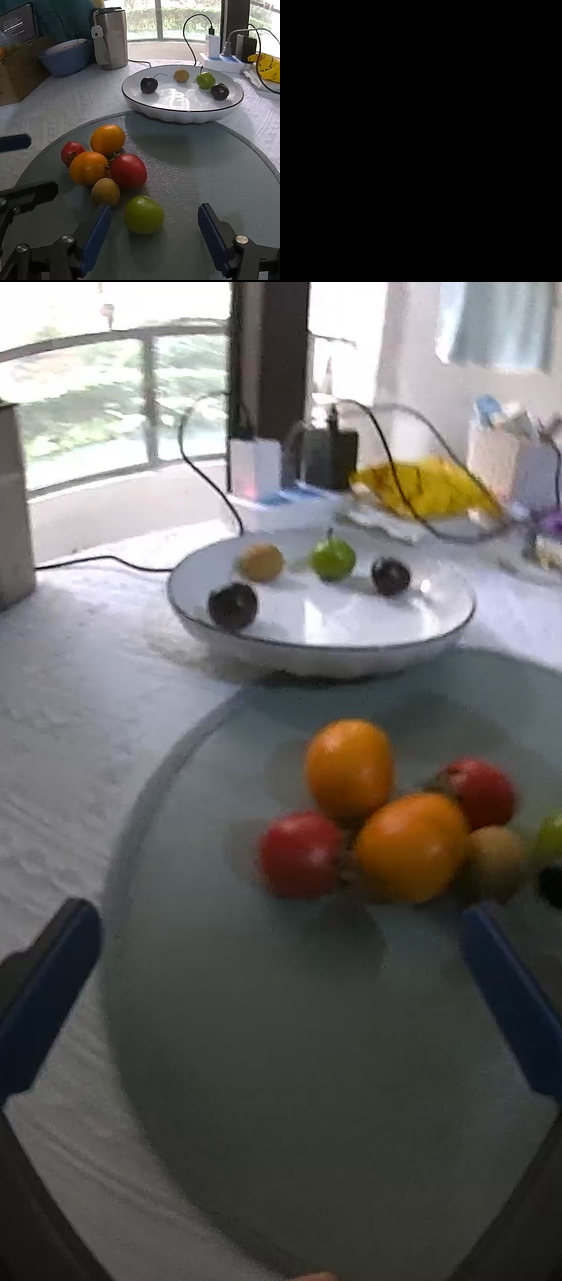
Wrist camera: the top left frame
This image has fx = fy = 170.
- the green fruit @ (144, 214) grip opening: 2.9 cm.
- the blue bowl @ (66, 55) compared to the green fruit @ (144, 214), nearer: The green fruit.
